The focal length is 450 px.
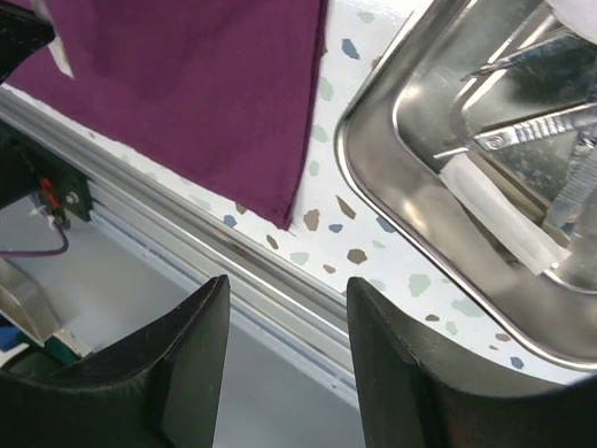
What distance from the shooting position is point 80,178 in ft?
1.556

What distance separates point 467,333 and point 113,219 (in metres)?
0.380

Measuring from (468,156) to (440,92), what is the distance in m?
0.035

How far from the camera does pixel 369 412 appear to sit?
0.351 feet

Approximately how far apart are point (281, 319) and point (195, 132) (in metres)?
0.183

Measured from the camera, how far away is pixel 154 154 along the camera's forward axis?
371 millimetres

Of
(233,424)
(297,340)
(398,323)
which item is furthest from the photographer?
(233,424)

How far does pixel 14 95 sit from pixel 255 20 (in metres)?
0.358

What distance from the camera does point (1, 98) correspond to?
0.492m

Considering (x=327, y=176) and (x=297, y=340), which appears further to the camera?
(x=297, y=340)

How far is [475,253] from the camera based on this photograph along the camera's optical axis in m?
0.248

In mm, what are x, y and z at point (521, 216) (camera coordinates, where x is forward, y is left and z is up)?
(218, -108, 4)

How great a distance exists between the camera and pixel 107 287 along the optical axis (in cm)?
61.4

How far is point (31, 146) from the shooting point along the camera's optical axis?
491mm

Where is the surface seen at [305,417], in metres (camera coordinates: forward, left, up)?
(0.484, -0.008, -0.210)

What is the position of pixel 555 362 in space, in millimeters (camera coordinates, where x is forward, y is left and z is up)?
(201, -115, -62)

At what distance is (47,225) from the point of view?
0.616 meters

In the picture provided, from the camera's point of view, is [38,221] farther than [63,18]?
Yes

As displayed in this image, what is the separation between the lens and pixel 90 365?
0.075 metres

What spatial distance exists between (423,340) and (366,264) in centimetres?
21.7

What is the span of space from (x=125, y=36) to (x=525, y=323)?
30.5 centimetres

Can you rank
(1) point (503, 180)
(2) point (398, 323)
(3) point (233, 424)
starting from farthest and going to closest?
(3) point (233, 424)
(1) point (503, 180)
(2) point (398, 323)

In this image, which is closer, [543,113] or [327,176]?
[543,113]
